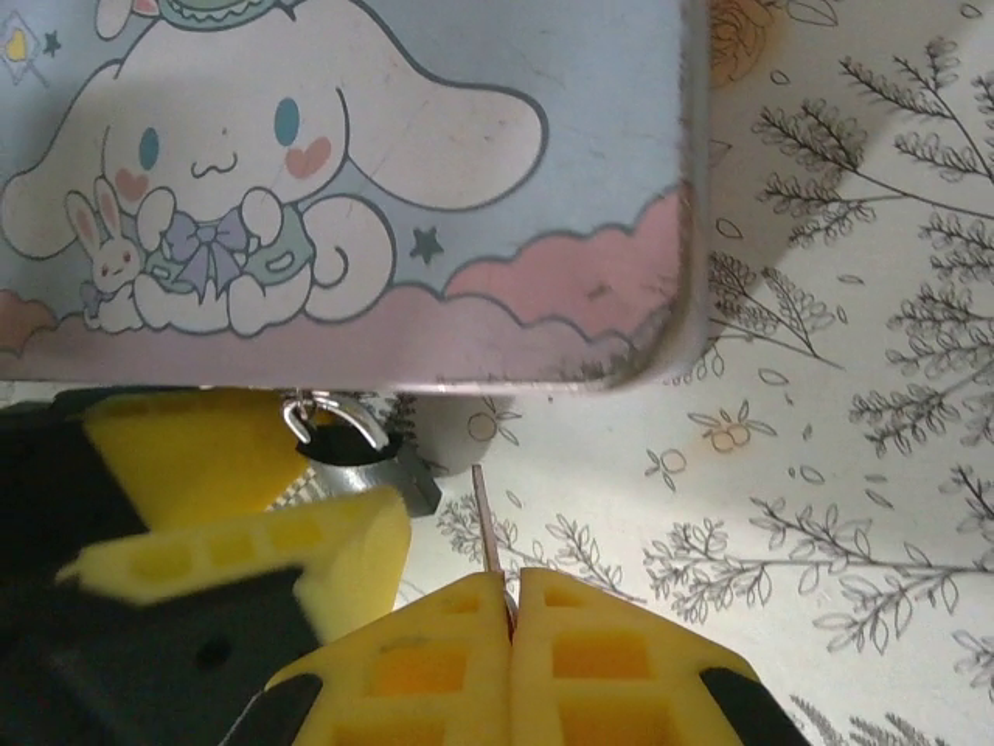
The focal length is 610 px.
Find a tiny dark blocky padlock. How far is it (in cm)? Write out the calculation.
Pixel: (353, 457)
Opposite edges: (285, 400), (422, 515)
Size in the image = √((422 − 285)² + (515 − 400)²) = 179 px
Physical size ≈ 5.1 cm
Depth = focal length × physical size ÷ size in the image = 610 × 5.1 ÷ 179 = 17.4 cm
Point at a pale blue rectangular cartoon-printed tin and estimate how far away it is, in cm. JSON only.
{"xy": [440, 195], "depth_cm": 10.4}
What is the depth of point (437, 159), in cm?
10.4
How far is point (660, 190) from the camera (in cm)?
9.0
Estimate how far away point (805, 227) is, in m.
0.14
